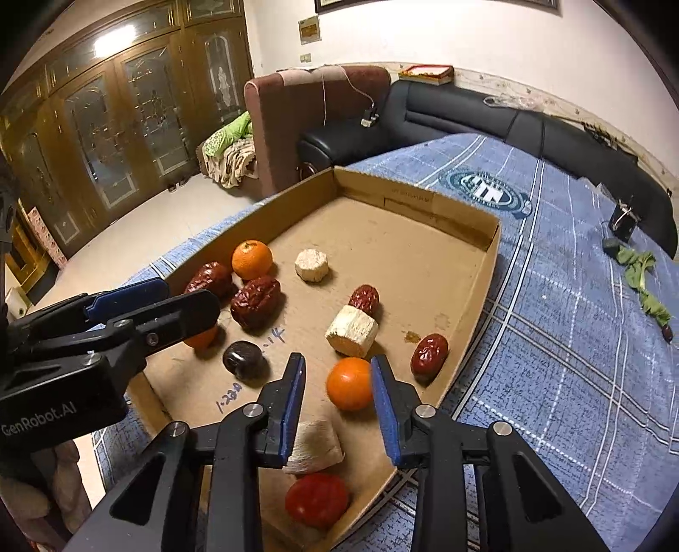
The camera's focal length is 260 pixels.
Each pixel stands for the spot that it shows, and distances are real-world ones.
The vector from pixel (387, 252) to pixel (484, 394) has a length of 14.6 cm.
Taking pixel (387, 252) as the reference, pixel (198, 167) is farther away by 238.5 cm.
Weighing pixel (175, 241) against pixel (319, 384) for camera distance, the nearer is pixel (319, 384).
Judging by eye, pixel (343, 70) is 113.9 cm from the camera.
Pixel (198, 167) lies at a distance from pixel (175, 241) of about 156.1 cm.
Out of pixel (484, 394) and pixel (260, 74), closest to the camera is pixel (484, 394).
